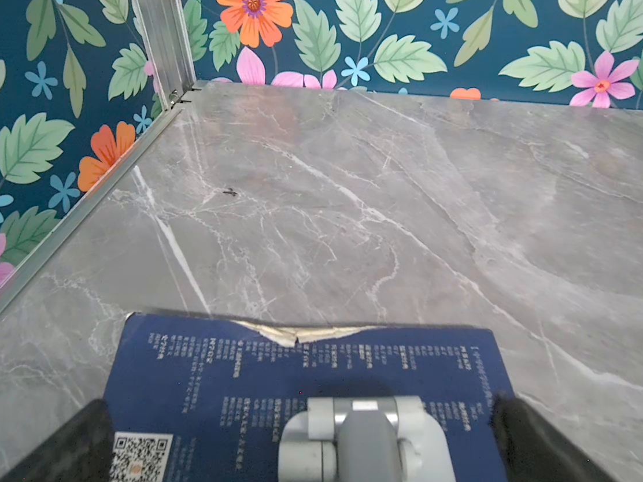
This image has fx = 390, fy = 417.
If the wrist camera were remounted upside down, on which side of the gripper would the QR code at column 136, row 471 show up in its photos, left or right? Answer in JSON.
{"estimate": "right"}

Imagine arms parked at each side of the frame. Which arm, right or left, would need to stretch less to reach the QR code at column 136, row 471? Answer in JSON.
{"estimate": "left"}

